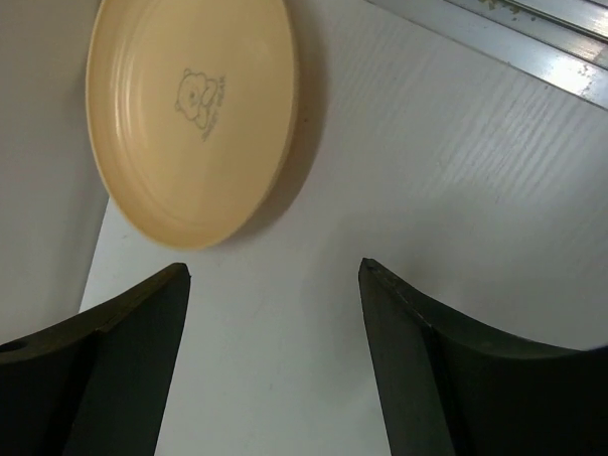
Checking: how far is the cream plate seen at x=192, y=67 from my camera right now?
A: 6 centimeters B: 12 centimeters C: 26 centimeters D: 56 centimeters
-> C: 26 centimeters
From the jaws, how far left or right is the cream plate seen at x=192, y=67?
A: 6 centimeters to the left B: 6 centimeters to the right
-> A: 6 centimeters to the left
